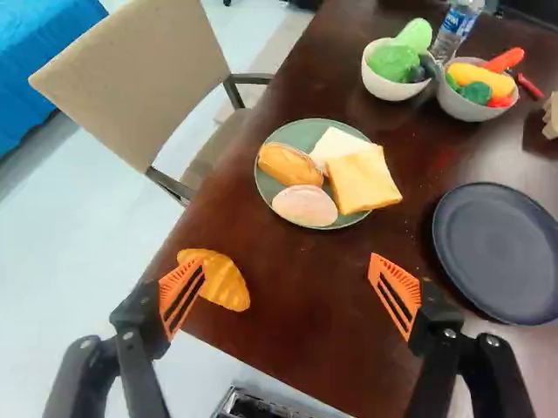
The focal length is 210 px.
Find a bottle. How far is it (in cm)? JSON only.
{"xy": [464, 12], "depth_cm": 42.6}
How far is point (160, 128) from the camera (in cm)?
58.4
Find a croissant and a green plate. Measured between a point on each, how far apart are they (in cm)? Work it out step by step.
Croissant: at (225, 289), depth: about 31.0 cm
Green plate: at (299, 134), depth: about 45.5 cm
Gap across the image: about 31.3 cm
Depth gap = 45.5 - 31.0 = 14.5 cm
Straight-line distance = sqrt(gap across the image^2 + depth gap^2) = sqrt(31.3^2 + 14.5^2) = 34.5 cm
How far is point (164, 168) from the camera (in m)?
1.333
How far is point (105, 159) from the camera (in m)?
1.376
